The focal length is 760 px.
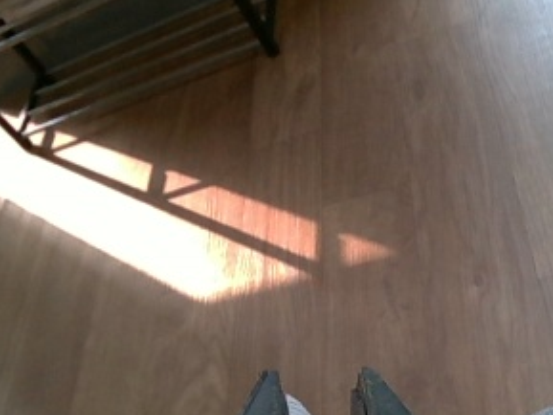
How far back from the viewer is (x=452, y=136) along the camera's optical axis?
83.9cm

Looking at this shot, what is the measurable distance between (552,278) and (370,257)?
0.18m

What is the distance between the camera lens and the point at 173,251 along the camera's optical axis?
3.094 ft

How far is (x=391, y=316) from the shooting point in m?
0.73

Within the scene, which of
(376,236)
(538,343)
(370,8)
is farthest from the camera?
(370,8)

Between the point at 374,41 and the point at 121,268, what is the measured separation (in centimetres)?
44.4

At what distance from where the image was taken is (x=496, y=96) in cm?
84.5

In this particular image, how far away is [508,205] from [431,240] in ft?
0.27

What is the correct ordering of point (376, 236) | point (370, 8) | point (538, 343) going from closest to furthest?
point (538, 343) → point (376, 236) → point (370, 8)

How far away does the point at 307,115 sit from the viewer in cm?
97.9

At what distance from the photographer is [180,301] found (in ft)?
2.89

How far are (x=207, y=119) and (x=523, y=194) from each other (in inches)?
19.39

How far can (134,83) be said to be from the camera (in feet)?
4.17

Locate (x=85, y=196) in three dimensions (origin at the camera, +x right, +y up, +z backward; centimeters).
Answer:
(-28.3, 1.7, -112.3)

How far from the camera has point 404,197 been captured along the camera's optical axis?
81.4cm

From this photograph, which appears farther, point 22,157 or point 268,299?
point 22,157

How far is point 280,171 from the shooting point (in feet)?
3.07

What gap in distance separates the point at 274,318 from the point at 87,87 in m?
0.71

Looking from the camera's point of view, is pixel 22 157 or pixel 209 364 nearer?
pixel 209 364

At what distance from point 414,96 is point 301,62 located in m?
0.21

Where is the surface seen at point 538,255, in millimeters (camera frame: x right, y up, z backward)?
(240, -44, -701)

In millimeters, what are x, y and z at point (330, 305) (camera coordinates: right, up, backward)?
(54, -99, -770)
